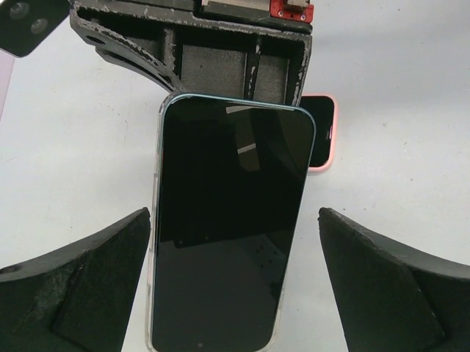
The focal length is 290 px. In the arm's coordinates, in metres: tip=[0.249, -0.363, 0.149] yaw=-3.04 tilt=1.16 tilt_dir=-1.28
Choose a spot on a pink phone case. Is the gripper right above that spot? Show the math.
Pink phone case: at (327, 165)
Where the gripper would land: (233, 212)
Gap right in the image ~ 0.035 m
Gap up in the image ~ 0.055 m
Image right, in the arm's axes = (cos(yaw), sin(yaw)) = (cos(-3.04), sin(-3.04)) = (-0.995, -0.101)
Image up, in the arm's axes = (-sin(yaw), cos(yaw)) = (0.101, -0.995)
Move = gap right * image right + gap up * image up = 0.035 * (-0.995, -0.101) + 0.055 * (0.101, -0.995) = (-0.029, -0.058) m
Goal = tip + move = (0.249, -0.363) + (-0.029, -0.058) = (0.220, -0.421) m
Length of the move = sqrt((-0.029)**2 + (-0.058)**2) = 0.065 m
Lined up (within 0.02 m)? 0.065 >= 0.02, so no
